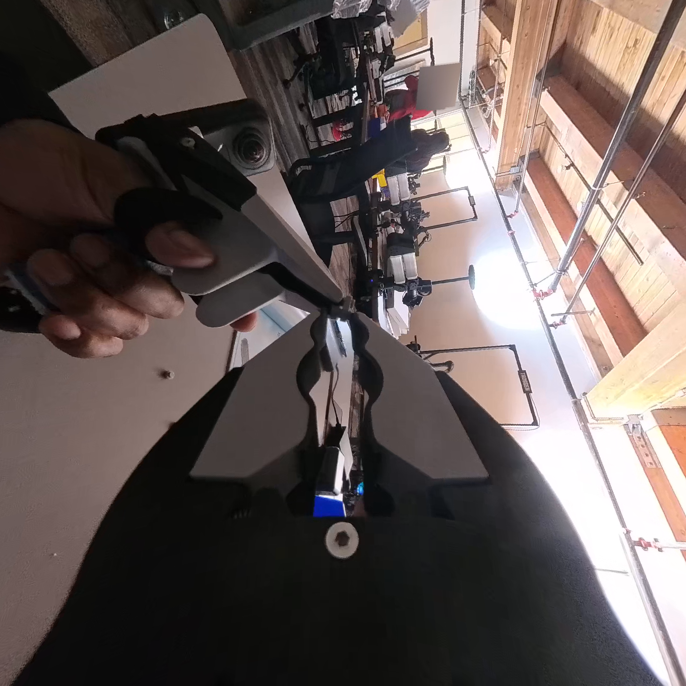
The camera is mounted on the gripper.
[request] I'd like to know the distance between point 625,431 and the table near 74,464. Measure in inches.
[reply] 184.8
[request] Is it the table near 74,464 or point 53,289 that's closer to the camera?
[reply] point 53,289
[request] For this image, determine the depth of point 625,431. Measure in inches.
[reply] 129.3
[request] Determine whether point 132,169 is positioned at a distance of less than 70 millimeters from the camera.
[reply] no
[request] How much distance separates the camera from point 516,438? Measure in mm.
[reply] 3594
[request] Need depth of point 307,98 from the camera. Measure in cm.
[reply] 322.4
